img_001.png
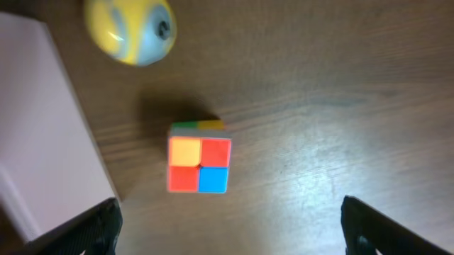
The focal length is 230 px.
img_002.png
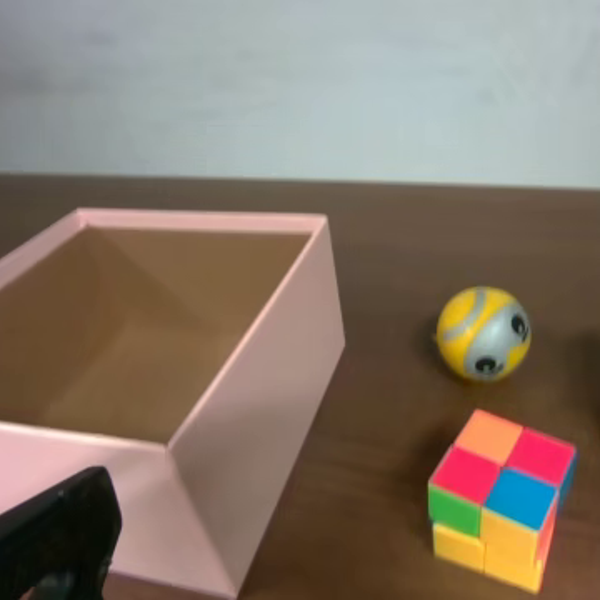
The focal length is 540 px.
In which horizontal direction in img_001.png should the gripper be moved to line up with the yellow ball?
Left.
